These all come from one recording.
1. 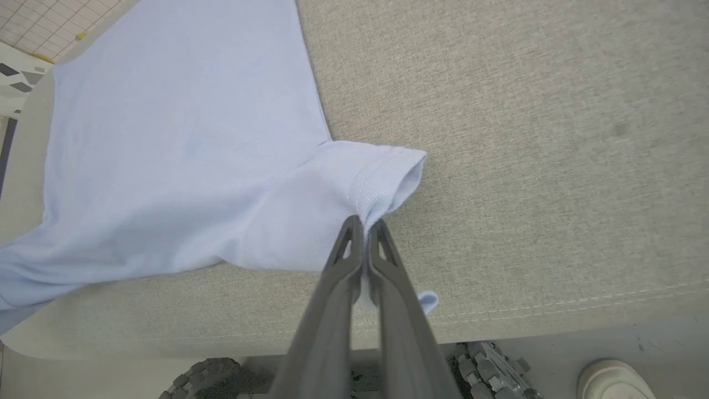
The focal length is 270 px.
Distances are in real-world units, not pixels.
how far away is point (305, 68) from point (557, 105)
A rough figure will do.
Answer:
16 centimeters.
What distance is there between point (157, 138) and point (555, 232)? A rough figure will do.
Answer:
30 centimeters.
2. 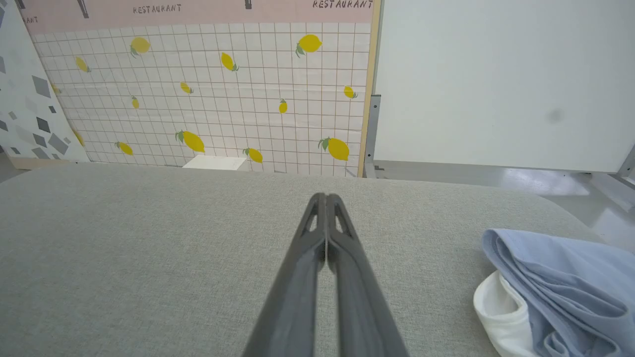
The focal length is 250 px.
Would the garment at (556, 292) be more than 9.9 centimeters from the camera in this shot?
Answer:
Yes.
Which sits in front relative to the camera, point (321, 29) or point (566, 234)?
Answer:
Point (566, 234).
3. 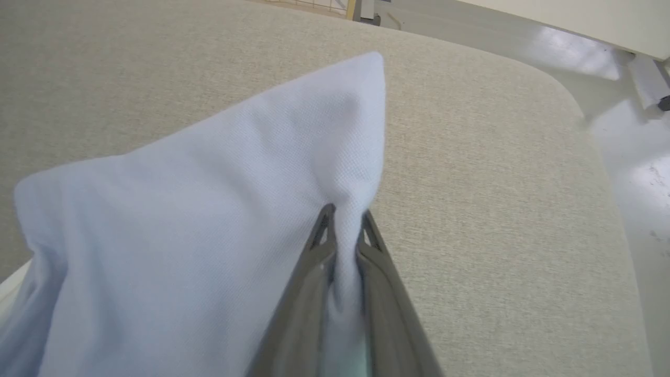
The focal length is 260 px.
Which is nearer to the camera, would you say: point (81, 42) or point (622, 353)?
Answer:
Point (622, 353).
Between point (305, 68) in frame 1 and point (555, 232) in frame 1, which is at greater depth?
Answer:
Point (305, 68) in frame 1.
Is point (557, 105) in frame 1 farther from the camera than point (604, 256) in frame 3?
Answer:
No.
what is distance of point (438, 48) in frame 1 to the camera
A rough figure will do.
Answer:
17 centimeters.
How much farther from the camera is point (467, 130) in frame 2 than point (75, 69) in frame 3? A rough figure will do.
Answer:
79 centimeters.
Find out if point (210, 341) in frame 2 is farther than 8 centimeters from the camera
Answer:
Yes.
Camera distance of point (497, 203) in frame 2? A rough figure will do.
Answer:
38 centimeters.
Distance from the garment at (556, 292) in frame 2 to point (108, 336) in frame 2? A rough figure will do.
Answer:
37 centimeters.
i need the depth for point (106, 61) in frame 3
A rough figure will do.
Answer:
22 centimeters.
